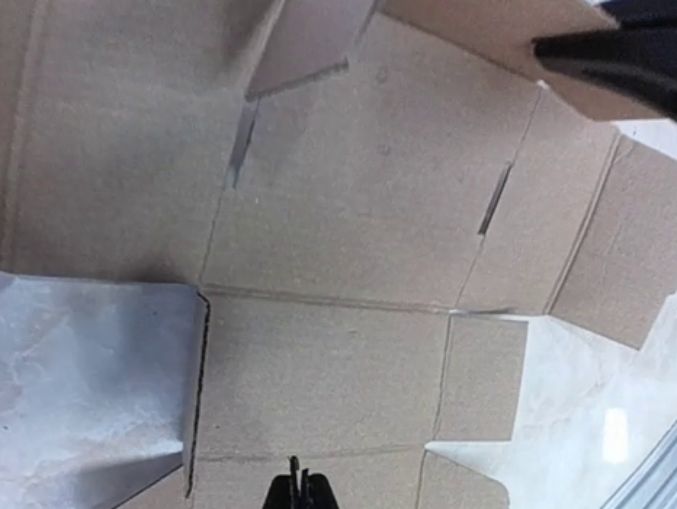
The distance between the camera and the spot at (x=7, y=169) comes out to 12.0 cm.
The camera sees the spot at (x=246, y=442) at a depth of 17.0 cm.
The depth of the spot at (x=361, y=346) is 18.7 cm.
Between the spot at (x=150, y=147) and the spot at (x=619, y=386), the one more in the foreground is the spot at (x=150, y=147).
